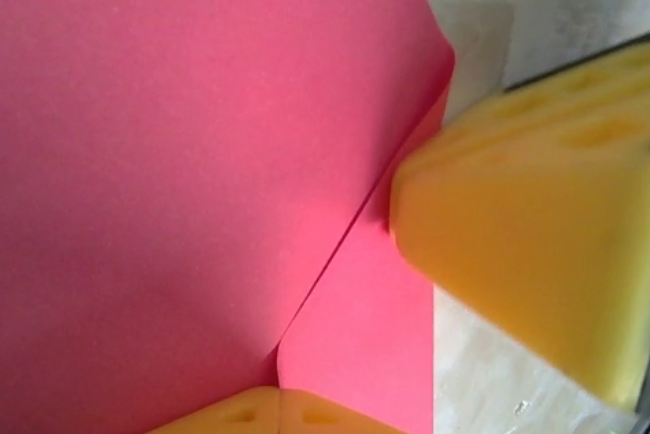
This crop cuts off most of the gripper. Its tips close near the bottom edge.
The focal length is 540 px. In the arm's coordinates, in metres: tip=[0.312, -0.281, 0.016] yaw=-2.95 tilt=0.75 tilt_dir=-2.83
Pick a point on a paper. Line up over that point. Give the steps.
Paper: pixel (133, 100)
Where the gripper would land: (277, 414)
Offset right in the picture ~ -0.022 m
Offset up in the picture ~ 0.056 m
Picture right, in the arm's axes = (cos(yaw), sin(yaw)) = (cos(-2.95), sin(-2.95)) = (-0.982, -0.190)
Picture up, in the arm's axes = (-sin(yaw), cos(yaw)) = (0.190, -0.982)
Move = offset right * picture right + offset up * picture up = -0.022 * (-0.982, -0.190) + 0.056 * (0.190, -0.982) = (0.032, -0.051) m
Goal = tip + move = (0.312, -0.281) + (0.032, -0.051) = (0.344, -0.332) m
Length of the move = sqrt(0.032**2 + (-0.051)**2) = 0.060 m
Lined up to begin with (within 0.02 m)? 0.060 >= 0.02, so no
